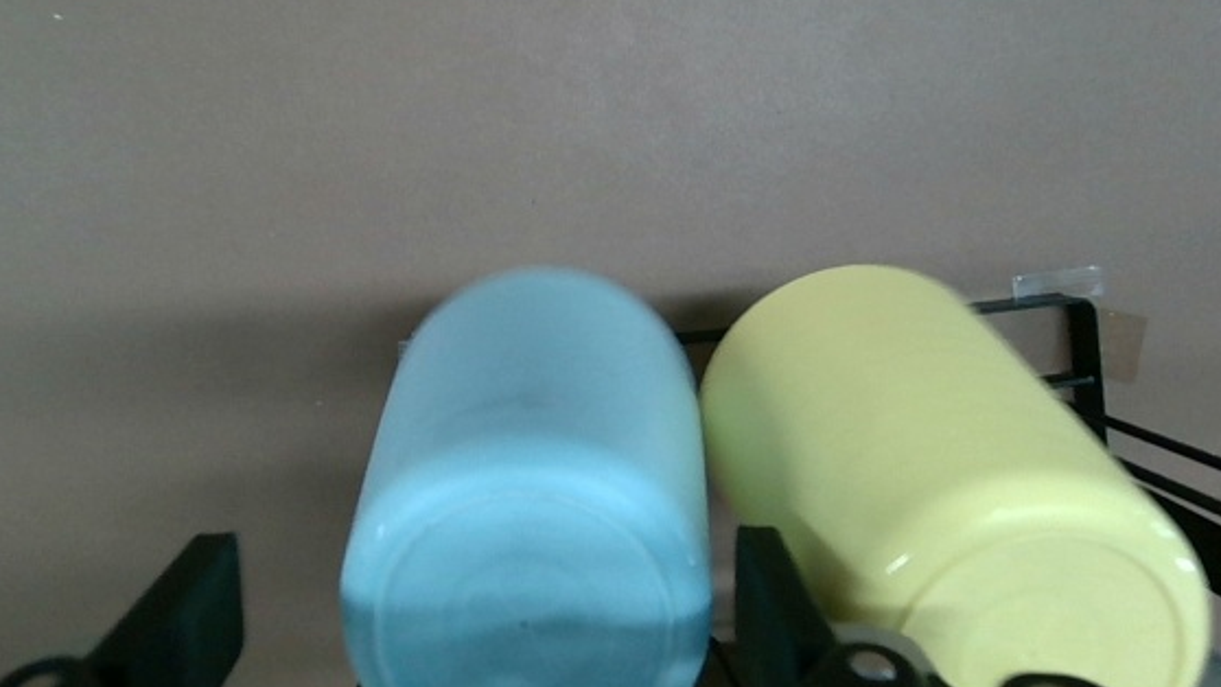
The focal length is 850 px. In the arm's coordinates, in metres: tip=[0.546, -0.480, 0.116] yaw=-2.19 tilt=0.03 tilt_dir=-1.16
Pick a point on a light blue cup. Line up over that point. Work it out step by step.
Light blue cup: at (528, 532)
Spot straight below the gripper: (491, 546)
Error right in the image ≈ 0.008 m
Error up in the image ≈ 0.017 m
Image right, in the arm's axes = (cos(yaw), sin(yaw)) = (cos(-2.19), sin(-2.19)) = (-0.580, -0.814)
Image up, in the arm's axes = (-sin(yaw), cos(yaw)) = (0.814, -0.580)
Move = error right × image right + error up × image up = 0.008 × (-0.580, -0.814) + 0.017 × (0.814, -0.580) = (0.009, -0.016) m
Goal = tip + move = (0.546, -0.480) + (0.009, -0.016) = (0.555, -0.496) m
Length of the move = √(0.009² + (-0.016)²) = 0.018 m
Lined up before the move (within 0.02 m)? 0.018 < 0.02, so yes
